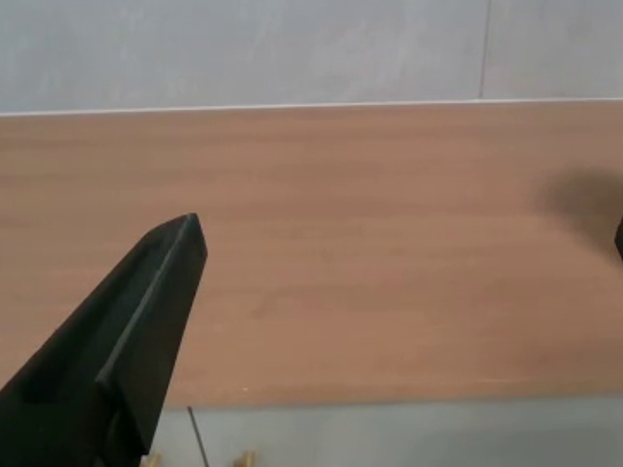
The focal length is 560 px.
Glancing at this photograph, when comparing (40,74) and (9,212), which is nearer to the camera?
(9,212)

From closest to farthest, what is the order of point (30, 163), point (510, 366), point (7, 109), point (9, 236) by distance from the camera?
point (510, 366) < point (9, 236) < point (30, 163) < point (7, 109)

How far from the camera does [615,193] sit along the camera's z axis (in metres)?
0.594

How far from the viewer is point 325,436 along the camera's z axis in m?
0.420

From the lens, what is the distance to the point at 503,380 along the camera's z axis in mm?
380

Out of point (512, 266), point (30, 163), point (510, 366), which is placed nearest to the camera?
point (510, 366)

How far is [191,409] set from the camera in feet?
1.323

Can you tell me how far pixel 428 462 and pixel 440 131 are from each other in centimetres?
47.1

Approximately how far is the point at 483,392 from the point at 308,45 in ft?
1.969

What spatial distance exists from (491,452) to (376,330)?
5.38 inches

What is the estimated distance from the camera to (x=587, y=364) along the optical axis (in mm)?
385

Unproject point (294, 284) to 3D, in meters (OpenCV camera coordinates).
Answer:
(-0.014, 0.044, 0.488)

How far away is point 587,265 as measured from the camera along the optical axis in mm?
485

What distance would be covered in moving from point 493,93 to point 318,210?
42.9 cm

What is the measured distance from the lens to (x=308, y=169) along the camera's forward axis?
68.4cm

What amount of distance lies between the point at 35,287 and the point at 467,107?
2.062 feet

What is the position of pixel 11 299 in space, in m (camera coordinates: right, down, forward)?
(-0.251, 0.056, 0.499)

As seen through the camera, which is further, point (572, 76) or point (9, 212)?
point (572, 76)

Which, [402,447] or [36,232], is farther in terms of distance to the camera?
[36,232]

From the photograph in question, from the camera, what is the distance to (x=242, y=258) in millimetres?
527

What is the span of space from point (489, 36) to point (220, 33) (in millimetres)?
388

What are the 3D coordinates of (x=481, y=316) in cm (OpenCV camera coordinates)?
(13.5, 6.7, 43.6)

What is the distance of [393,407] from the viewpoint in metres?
0.400
